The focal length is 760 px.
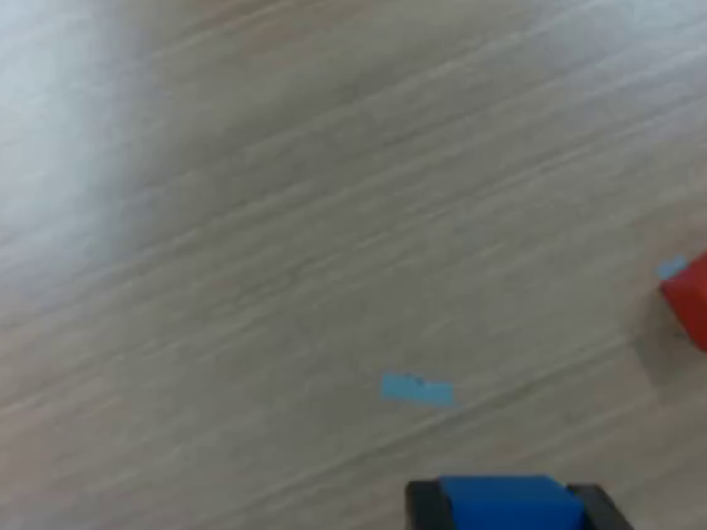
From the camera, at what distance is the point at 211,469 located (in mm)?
242

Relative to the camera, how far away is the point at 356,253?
24.2cm

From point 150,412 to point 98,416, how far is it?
0.051 feet

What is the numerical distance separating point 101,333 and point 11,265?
0.110ft

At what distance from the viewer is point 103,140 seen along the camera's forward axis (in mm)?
236

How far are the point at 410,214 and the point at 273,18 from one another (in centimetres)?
7.4

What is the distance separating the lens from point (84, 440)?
0.238 metres

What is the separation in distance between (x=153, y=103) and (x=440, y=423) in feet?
0.442

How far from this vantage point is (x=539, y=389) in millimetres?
249

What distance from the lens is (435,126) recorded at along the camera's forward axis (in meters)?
0.243

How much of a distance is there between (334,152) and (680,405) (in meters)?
0.139

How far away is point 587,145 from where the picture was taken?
0.247m

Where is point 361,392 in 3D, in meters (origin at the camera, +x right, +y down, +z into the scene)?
(0.002, 0.041, 0.244)

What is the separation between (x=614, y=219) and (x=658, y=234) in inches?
0.60

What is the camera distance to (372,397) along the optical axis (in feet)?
0.803

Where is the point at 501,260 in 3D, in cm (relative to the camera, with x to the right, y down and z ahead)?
(4.8, -0.1, 24.6)

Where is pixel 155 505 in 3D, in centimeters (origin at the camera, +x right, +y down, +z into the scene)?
(-6.2, 7.5, 24.1)

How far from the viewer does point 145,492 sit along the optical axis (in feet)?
0.788
